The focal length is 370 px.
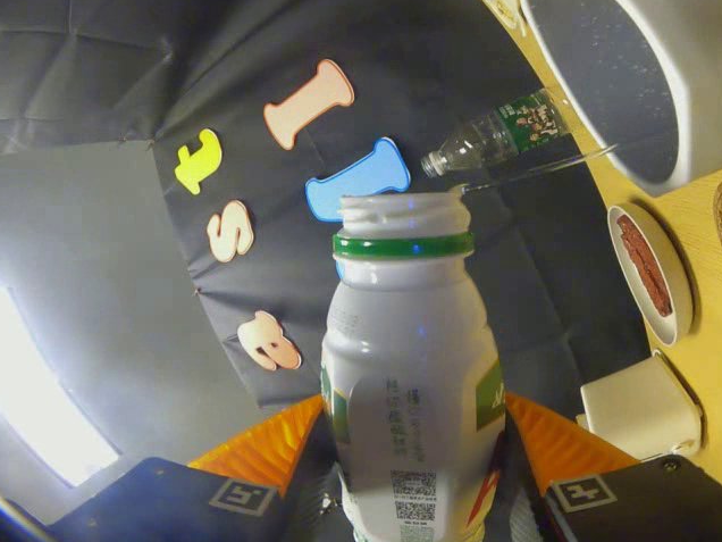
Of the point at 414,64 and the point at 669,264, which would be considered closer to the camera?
the point at 669,264

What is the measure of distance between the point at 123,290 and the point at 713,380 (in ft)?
5.693

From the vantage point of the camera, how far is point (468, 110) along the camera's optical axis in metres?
0.672

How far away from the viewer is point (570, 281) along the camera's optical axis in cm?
64.0

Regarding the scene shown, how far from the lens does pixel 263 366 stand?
46.54 inches

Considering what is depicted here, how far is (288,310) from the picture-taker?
1.043 meters

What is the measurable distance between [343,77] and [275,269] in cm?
61.2

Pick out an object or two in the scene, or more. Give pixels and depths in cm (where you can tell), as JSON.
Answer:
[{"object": "cup", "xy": [704, 51]}, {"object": "bottle", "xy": [409, 381], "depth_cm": 9.2}]

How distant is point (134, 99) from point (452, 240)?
1485mm

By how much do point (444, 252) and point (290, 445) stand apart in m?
0.079

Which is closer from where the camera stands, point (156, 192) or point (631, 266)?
point (631, 266)

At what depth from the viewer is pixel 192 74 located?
1051 mm

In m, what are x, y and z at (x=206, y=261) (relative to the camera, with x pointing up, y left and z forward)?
(0.028, 0.538, 1.212)

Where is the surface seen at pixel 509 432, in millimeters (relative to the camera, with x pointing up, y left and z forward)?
(-62, -46, 106)

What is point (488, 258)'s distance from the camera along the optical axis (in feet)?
2.355

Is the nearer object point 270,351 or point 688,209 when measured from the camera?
point 688,209

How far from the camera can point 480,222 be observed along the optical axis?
710 millimetres

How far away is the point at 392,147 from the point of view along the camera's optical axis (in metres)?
0.777
